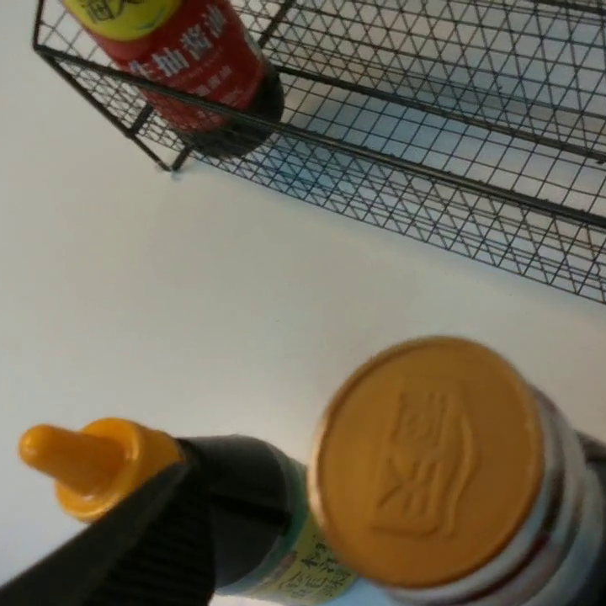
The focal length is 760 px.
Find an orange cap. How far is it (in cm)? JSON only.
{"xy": [427, 468], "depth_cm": 10.0}
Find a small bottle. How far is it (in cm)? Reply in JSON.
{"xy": [277, 566], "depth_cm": 27.0}
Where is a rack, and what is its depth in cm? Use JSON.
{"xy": [584, 140], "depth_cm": 41.2}
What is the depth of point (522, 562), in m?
0.096
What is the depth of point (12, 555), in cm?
42.8
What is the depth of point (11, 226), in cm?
54.5
